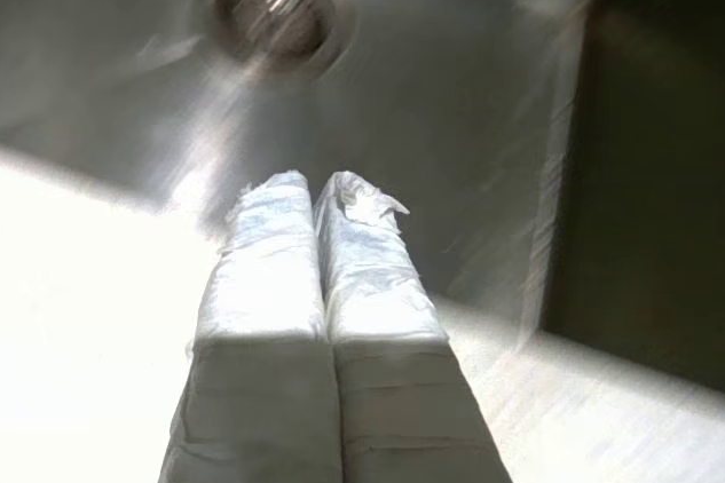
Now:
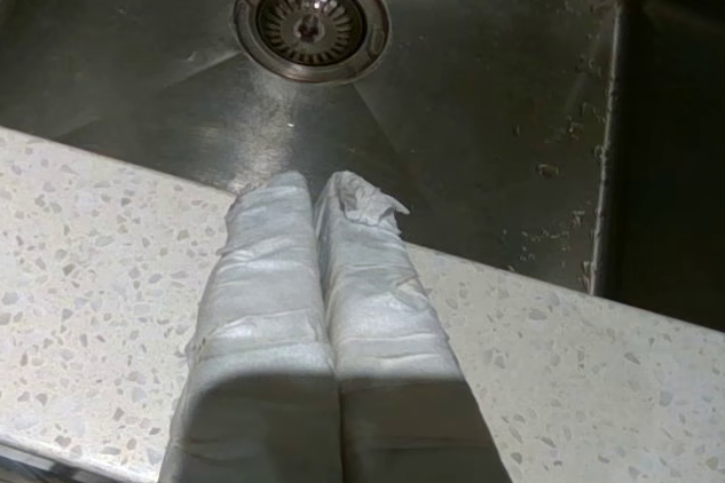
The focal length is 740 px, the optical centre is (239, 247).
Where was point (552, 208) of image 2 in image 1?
[499, 222]
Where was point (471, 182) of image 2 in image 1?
[422, 192]
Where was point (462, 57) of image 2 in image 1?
[421, 64]
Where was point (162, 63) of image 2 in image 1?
[119, 50]
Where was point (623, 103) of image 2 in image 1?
[573, 121]
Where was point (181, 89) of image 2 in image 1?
[137, 79]
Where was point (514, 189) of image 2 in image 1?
[464, 201]
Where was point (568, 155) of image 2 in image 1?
[518, 169]
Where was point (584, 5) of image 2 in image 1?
[543, 18]
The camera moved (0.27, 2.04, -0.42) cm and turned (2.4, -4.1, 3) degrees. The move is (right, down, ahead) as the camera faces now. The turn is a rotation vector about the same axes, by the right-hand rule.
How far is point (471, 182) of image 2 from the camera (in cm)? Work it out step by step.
In image 1: (422, 192)
Lens distortion: small
With the camera's turn undone = (422, 192) rotated by (-2.4, 4.1, -3) degrees = (476, 211)
Shift in y = 211 - 182 = 29 px
Pixels from centre = 211 - 247 = -36 px
Depth = (focal length * move down - pixels from centre * move ahead) / shift = (740 * 2.04 - (-36) * (-0.42)) / 29 = (1509.6 - 15.12) / 29 = 1494.48 / 29 = 51.5 cm
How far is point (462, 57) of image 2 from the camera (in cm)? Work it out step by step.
In image 1: (421, 64)
Lens distortion: small
With the camera's turn undone = (421, 64) rotated by (-2.4, 4.1, -3) degrees = (467, 83)
Shift in y = 83 - 57 = 26 px
Pixels from centre = 83 - 247 = -164 px
Depth = (focal length * move down - pixels from centre * move ahead) / shift = (740 * 2.04 - (-164) * (-0.42)) / 26 = (1509.6 - 68.88) / 26 = 1440.72 / 26 = 55.4 cm
